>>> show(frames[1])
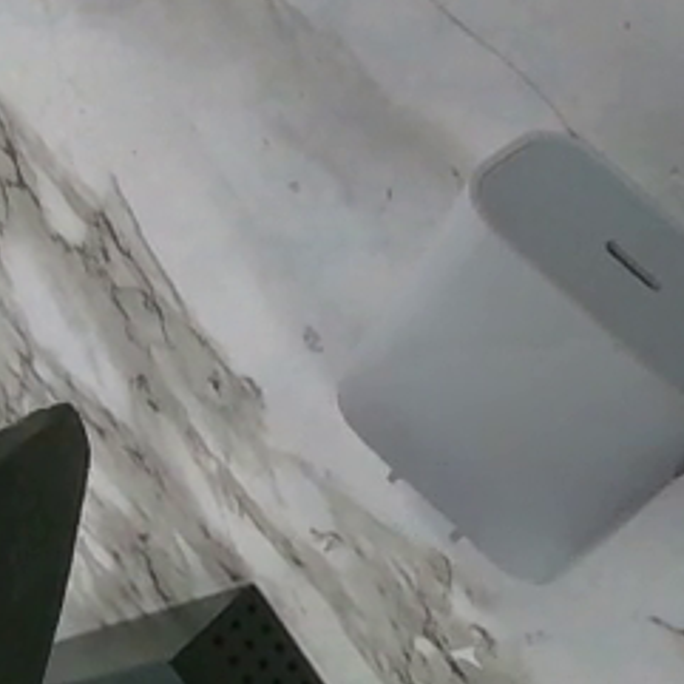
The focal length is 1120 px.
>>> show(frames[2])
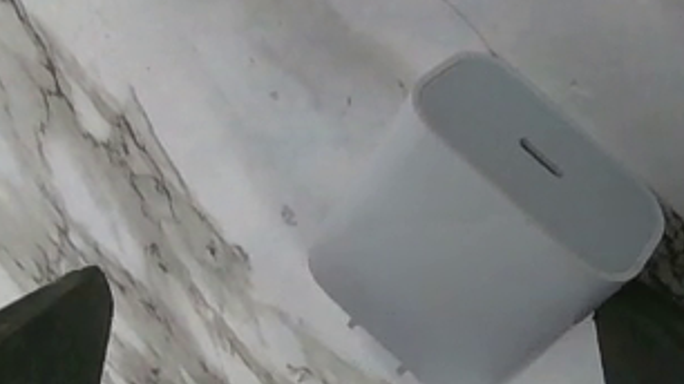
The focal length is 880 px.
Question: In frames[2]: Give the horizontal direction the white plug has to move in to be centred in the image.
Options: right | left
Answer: left

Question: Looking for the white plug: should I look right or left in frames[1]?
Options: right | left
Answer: right

